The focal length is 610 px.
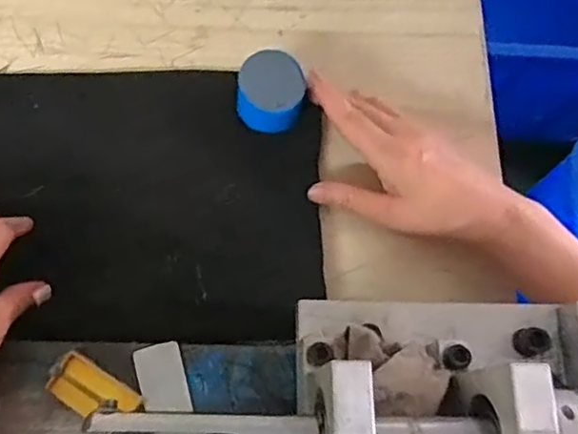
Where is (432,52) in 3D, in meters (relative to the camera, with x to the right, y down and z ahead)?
(0.113, -0.132, 0.511)

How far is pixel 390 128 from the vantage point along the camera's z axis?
427mm

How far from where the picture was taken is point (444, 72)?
0.506m

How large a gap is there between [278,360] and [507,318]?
133mm

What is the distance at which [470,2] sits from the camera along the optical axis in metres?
0.520

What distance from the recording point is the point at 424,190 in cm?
40.9

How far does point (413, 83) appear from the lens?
505 millimetres

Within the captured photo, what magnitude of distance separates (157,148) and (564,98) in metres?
0.921

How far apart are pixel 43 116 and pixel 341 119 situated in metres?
0.224

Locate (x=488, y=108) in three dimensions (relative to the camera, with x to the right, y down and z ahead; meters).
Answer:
(0.151, -0.084, 0.493)

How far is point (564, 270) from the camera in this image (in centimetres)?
39.4

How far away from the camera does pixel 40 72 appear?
1.525ft

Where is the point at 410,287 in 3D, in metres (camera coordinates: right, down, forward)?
(0.084, 0.050, 0.444)

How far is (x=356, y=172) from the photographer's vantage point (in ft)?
1.527

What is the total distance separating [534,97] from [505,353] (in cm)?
94.0

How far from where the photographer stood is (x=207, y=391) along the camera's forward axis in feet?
1.189

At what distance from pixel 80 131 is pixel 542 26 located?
1.050 m
